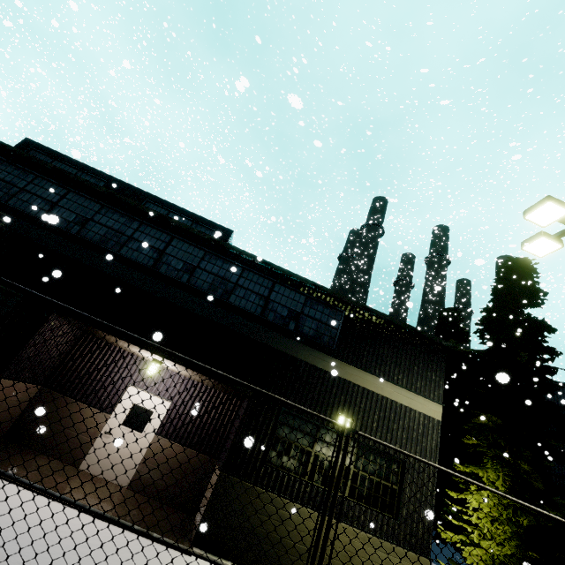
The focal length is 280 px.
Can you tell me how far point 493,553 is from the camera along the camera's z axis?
902 centimetres

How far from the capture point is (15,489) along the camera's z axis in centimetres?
577

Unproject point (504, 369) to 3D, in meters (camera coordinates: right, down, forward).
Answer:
(9.79, 3.84, 12.46)

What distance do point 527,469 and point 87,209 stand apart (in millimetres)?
17505

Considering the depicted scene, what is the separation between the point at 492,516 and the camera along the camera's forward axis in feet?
30.6

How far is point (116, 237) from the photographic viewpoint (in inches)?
372

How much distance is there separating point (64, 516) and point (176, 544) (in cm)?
479

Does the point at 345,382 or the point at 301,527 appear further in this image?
the point at 345,382

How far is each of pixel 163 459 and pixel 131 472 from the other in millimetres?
907

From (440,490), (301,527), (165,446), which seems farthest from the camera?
(440,490)

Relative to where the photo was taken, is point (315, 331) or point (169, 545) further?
point (315, 331)

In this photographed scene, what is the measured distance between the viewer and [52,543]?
4625mm

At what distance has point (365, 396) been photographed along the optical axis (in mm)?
8867

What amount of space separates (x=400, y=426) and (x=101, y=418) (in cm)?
928

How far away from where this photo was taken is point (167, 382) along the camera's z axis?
961 cm

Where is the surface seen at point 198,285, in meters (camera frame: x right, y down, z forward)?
(-2.79, 0.10, 9.36)

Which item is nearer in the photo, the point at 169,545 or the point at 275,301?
the point at 169,545

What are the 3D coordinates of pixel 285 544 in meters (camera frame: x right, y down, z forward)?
(0.08, 6.39, 6.89)

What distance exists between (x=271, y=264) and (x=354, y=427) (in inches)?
228

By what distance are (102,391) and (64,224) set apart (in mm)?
5570

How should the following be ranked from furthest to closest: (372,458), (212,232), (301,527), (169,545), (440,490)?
(440,490)
(212,232)
(372,458)
(301,527)
(169,545)

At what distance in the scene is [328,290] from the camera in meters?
10.0

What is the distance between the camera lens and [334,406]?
853 centimetres
